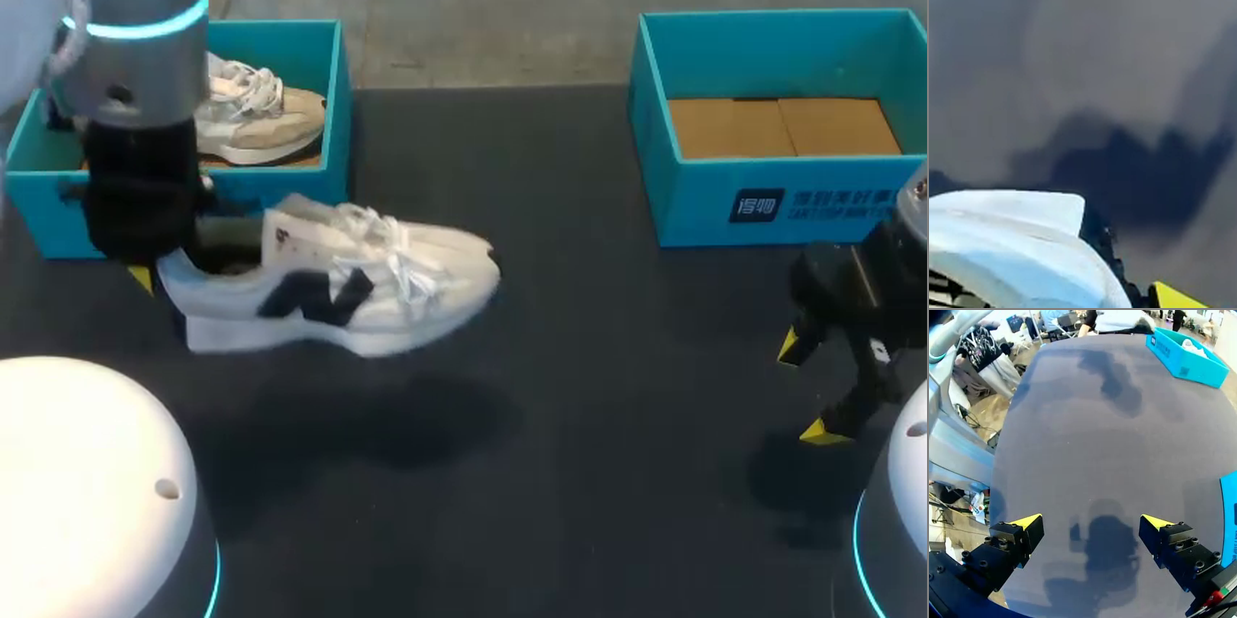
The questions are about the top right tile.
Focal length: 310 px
Operator: At what distance from the camera does the sneaker at (958, 248) appear in millimeters? Roughly is fine. Leave out the unit.
Robot: 73
Operator: At what distance from the camera does the spot at pixel (1142, 119) appear in millimeters? Roughly is fine. Leave out the unit.
Robot: 350
Operator: At what distance from the camera does the spot at pixel (964, 168) appear in millimeters? Roughly is fine. Leave out the unit.
Robot: 339
Operator: At what distance from the camera does the spot at pixel (1178, 133) appear in millimeters? Roughly is fine. Leave out the unit.
Robot: 350
Operator: At what distance from the camera does the spot at pixel (1216, 221) appear in millimeters? Roughly is fine. Leave out the unit.
Robot: 341
Operator: At what distance from the camera does the spot at pixel (929, 64) appear in millimeters? Roughly is fine. Leave out the unit.
Robot: 350
Operator: How far do you reckon the spot at pixel (970, 178) is from the sneaker at (958, 248) in millimeters? Roughly is fine. Leave out the unit.
Robot: 283
Operator: Find the depth of the spot at pixel (1083, 77). Use millimeters. Roughly is fine. Leave out the unit.
Robot: 353
